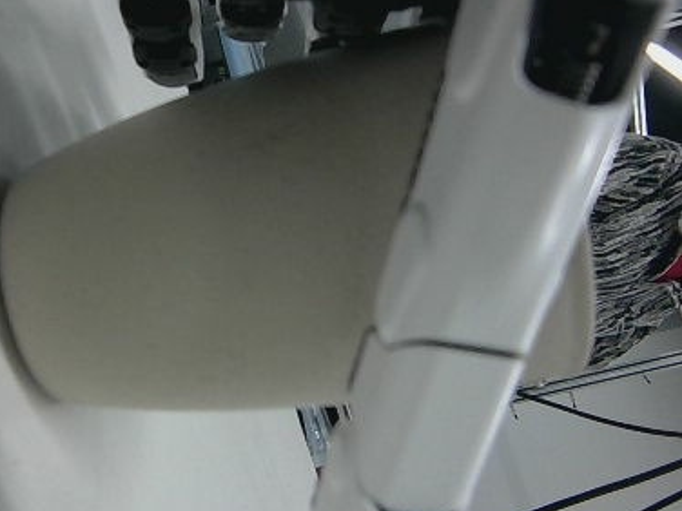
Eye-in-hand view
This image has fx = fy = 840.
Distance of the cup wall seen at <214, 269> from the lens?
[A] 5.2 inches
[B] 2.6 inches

[A]

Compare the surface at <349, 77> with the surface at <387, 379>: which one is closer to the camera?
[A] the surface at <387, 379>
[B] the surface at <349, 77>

[A]

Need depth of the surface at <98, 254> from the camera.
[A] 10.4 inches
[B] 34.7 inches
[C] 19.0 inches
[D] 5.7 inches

[D]

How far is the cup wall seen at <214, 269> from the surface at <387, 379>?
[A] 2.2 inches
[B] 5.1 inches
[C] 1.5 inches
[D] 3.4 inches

[C]

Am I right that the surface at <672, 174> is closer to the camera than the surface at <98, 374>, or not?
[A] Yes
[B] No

[B]

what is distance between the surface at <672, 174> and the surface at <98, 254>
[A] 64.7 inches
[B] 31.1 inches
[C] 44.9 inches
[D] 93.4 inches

[A]

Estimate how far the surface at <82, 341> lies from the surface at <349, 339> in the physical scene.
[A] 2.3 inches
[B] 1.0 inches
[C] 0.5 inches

[A]

